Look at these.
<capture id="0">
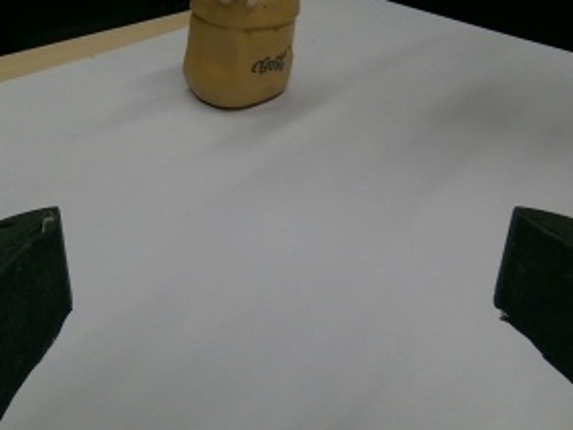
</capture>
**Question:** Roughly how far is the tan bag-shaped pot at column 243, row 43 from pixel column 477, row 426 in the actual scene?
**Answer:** That's roughly 25.4 cm.

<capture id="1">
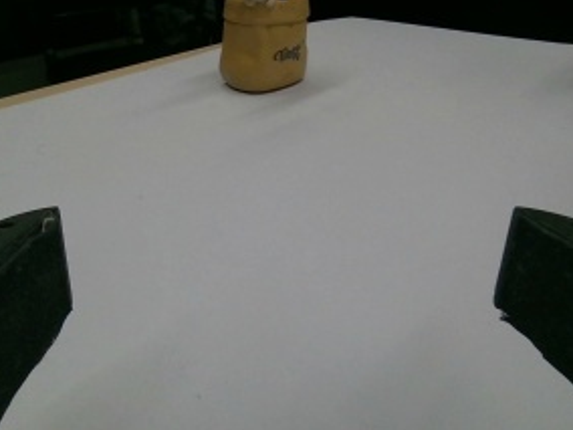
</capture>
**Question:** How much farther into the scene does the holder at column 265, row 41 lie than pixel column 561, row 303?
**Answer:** That's about 30.0 cm.

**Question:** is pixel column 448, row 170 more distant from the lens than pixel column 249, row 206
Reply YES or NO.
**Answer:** YES

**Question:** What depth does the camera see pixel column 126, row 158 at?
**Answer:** Close to 29.4 cm.

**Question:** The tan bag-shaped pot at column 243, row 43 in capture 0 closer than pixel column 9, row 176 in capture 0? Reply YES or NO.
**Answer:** NO

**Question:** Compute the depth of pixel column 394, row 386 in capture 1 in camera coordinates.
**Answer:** Around 15.3 cm.

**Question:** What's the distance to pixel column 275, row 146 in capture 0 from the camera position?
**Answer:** About 29.6 cm from the camera.

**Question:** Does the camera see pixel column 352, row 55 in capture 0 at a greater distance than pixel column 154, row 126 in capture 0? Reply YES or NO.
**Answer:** YES

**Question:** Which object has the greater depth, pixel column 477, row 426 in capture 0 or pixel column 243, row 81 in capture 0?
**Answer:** Pixel column 243, row 81 in capture 0 is more distant.

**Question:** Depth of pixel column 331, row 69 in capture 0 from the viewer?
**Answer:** Close to 40.2 cm.

